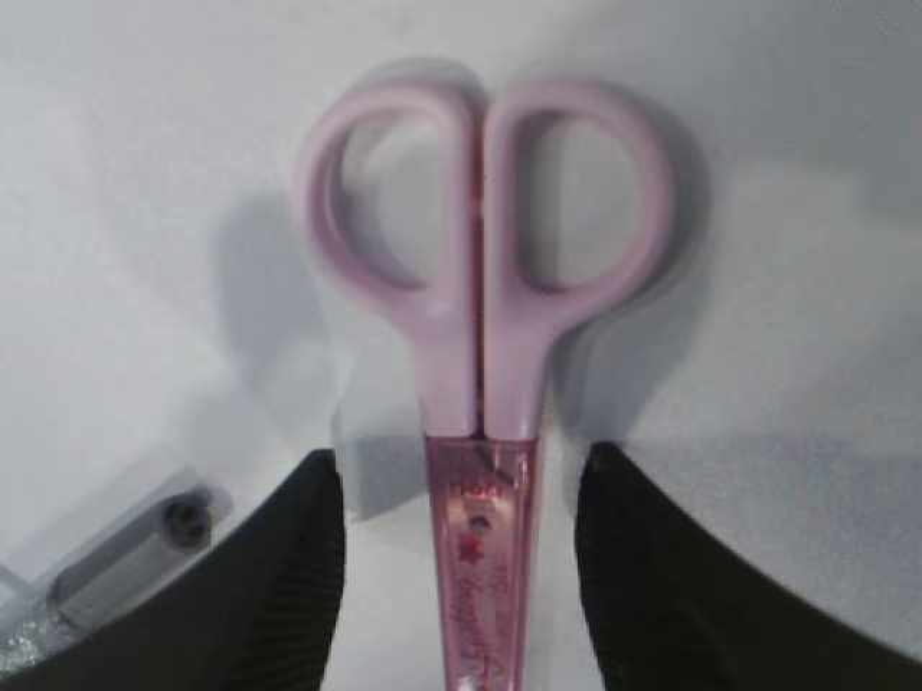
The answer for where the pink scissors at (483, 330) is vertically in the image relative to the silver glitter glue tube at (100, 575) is up.
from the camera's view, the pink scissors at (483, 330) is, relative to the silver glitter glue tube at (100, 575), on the right.
